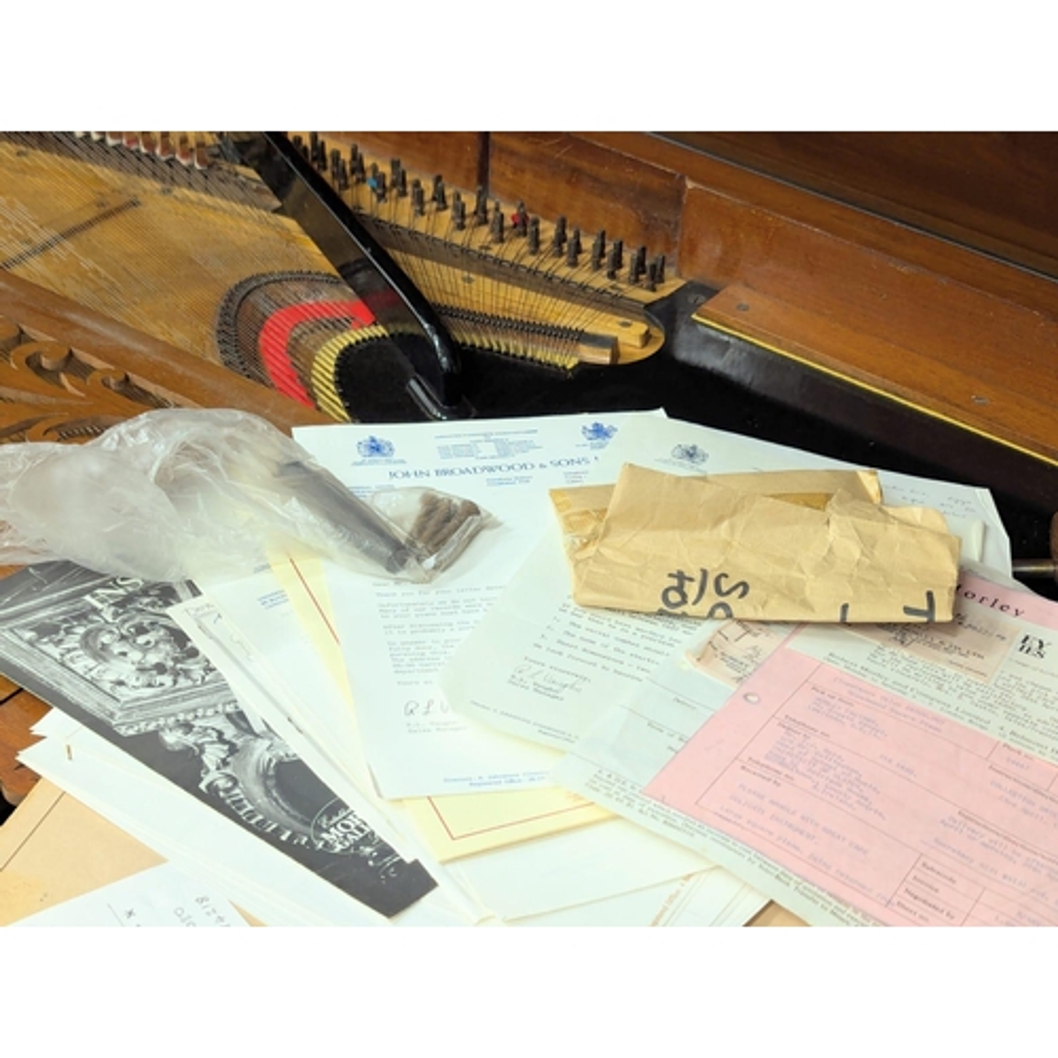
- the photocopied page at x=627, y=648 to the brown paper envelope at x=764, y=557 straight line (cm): 9
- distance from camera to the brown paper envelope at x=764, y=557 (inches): 43
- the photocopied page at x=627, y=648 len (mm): 294
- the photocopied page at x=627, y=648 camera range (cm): 107
